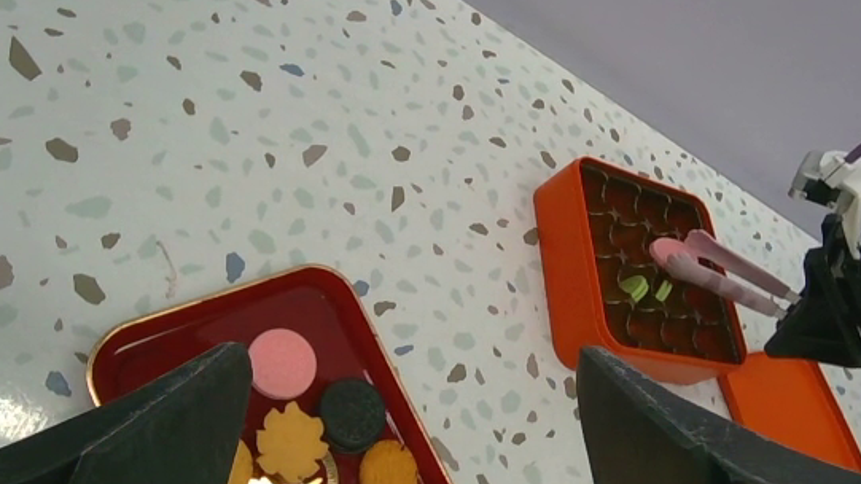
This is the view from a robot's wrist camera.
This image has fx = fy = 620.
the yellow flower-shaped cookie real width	3.6 cm
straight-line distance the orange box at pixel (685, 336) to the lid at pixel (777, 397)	19.9 cm
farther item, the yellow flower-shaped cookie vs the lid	the lid
